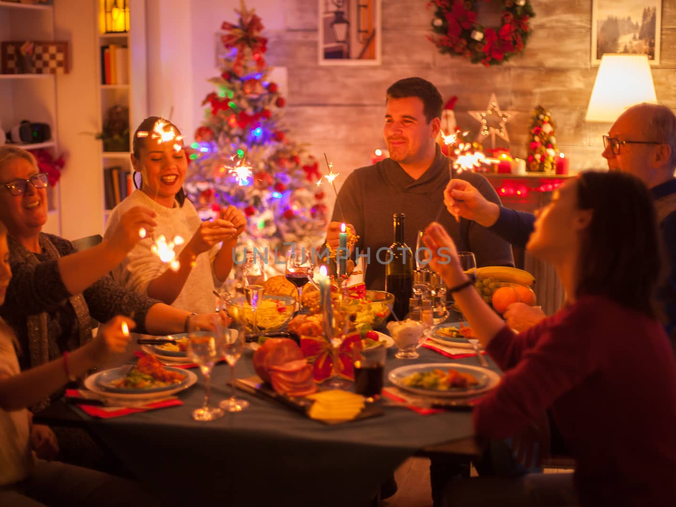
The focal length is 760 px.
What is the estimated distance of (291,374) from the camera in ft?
6.31

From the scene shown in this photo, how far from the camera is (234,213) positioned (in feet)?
9.06

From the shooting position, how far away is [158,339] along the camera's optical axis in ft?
7.74

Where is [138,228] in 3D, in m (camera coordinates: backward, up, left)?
(-2.13, 0.07, 0.56)

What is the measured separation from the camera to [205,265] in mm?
3156

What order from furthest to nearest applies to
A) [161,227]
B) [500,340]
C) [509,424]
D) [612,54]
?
1. [612,54]
2. [161,227]
3. [500,340]
4. [509,424]

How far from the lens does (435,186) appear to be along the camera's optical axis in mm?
3569

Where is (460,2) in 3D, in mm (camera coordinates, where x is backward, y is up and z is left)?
(-5674, 1876, -917)

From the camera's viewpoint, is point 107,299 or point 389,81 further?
point 389,81

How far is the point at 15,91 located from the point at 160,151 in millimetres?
3374

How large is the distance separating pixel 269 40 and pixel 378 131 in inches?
45.5

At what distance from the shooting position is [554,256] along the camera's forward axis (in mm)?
1729

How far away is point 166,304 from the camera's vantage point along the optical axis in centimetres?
259

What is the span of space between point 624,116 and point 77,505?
2.03 metres

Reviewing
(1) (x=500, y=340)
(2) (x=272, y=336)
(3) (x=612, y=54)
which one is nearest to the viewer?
(1) (x=500, y=340)

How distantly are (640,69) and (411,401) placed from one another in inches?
165

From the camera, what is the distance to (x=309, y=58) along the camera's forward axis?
6.13 m

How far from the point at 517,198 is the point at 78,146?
334cm

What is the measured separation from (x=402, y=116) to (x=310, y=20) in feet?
9.54

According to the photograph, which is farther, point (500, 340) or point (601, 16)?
point (601, 16)

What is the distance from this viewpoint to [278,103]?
5.81 meters

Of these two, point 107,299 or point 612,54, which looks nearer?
point 107,299

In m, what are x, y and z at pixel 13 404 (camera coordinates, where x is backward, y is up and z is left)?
(-1.70, -0.34, 0.73)
